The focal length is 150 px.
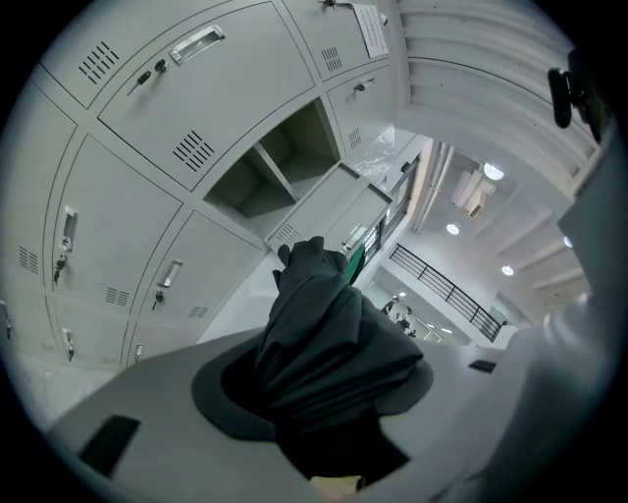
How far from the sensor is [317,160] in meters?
0.616

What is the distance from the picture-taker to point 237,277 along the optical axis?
19.61 inches

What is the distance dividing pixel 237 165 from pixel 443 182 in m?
5.171

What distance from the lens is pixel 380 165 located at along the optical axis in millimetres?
874

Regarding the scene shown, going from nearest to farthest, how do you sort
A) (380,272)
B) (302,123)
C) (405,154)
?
1. (302,123)
2. (405,154)
3. (380,272)

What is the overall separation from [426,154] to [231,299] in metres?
4.571

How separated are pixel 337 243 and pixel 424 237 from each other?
6543mm

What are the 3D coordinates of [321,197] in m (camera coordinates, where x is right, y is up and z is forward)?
(0.028, 0.180, 0.504)

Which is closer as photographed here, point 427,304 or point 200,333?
point 200,333

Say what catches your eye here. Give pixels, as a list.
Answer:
- dark fabric (324,354)

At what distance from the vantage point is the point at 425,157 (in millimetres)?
2839

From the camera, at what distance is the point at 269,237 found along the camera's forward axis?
492 millimetres

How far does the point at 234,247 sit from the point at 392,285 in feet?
20.507

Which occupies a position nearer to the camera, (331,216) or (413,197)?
(331,216)

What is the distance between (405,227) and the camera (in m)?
5.173

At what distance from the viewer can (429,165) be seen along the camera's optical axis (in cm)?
301.5

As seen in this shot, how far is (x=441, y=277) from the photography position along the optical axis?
14.780 ft

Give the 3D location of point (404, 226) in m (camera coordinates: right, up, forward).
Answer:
(3.457, 0.855, 5.052)
